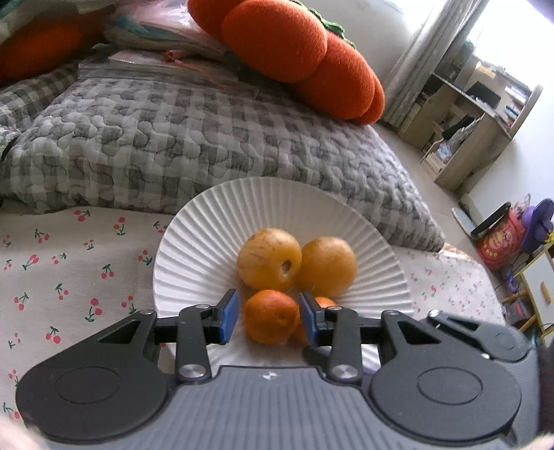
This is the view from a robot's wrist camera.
1. I need to know which is nearer the camera, the point at x=286, y=137 or the white ribbed plate at pixel x=207, y=242.
The white ribbed plate at pixel x=207, y=242.
2. I need to know which is nearer the camera, the mandarin at pixel x=271, y=316 or the point at x=253, y=191.
The mandarin at pixel x=271, y=316.
3. I need to know which is nearer the camera, the point at x=111, y=320 or the point at x=160, y=226.
The point at x=111, y=320.
4. I need to know which is nearer the camera, the cherry-print sheet at pixel x=69, y=277 or the point at x=374, y=259.
The cherry-print sheet at pixel x=69, y=277.
